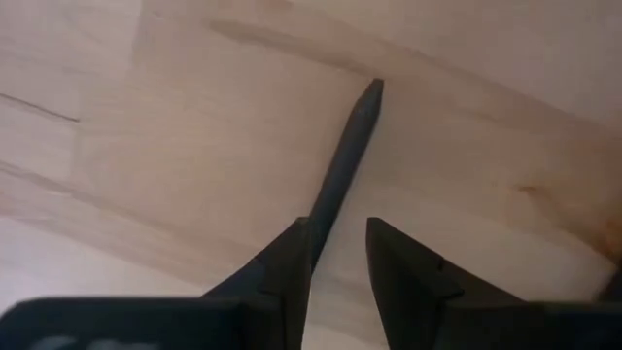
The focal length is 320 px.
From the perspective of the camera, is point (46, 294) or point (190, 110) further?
point (46, 294)

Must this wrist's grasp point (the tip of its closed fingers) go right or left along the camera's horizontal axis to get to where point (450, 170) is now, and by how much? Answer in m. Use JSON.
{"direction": "right", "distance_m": 0.044}

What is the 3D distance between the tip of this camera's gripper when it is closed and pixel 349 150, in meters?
0.031

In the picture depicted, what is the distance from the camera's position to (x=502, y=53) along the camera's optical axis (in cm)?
11.0

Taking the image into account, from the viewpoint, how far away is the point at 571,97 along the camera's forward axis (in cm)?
11.2

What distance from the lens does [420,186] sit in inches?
4.91

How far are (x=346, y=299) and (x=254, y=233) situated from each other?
0.051 meters

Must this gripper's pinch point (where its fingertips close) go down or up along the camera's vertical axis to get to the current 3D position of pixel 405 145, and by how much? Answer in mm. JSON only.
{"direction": "up", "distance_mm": 30}

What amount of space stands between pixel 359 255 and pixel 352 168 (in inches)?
1.54

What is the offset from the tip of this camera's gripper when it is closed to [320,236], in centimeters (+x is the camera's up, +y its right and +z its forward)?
(-0.7, -0.7, 1.9)

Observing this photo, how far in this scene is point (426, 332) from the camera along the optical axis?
0.061m

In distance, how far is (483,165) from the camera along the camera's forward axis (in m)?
0.121

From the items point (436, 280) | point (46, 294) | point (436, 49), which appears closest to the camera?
point (436, 280)

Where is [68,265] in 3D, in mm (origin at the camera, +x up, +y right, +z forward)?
(-43, -115, 148)

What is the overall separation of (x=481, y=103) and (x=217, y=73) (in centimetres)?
9.9

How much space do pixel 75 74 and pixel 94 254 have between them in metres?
0.080

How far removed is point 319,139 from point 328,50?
33 millimetres

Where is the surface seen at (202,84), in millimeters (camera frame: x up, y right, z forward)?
(35, -41, 120)

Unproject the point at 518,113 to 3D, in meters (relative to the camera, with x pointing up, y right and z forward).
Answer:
(0.022, 0.077, 0.115)

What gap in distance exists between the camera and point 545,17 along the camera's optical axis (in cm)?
10.6

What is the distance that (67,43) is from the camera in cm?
12.0

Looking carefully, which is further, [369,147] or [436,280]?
[369,147]

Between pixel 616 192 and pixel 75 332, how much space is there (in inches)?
6.57

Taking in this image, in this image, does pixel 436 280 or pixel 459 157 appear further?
pixel 459 157

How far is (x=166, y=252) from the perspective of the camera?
142 mm

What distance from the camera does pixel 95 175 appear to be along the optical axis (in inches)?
5.28

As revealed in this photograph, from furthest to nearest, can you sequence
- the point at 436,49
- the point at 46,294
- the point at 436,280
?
the point at 46,294 > the point at 436,49 > the point at 436,280
